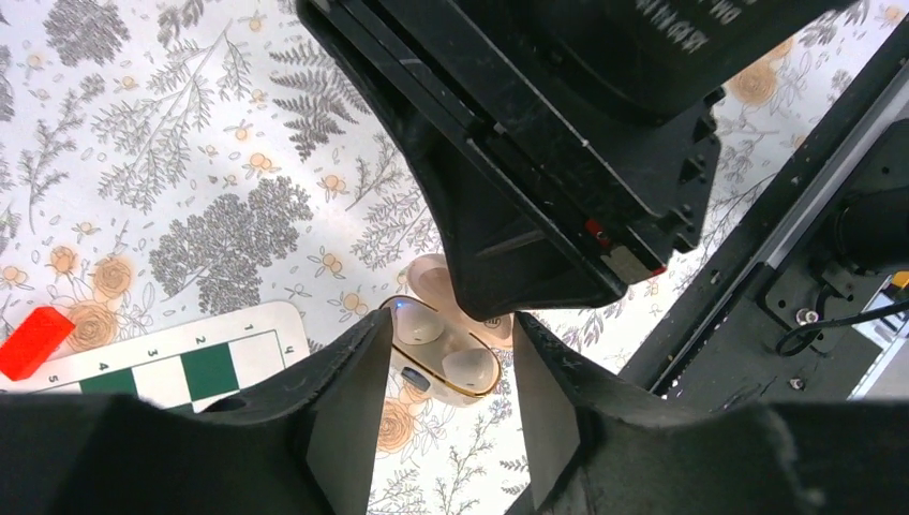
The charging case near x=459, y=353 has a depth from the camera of 17 centimeters.
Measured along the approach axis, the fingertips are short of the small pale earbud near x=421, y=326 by 1 centimeter.
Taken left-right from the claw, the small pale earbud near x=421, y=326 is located 1 centimeter to the left.
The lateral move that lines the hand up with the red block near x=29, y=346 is 31 centimeters to the left.
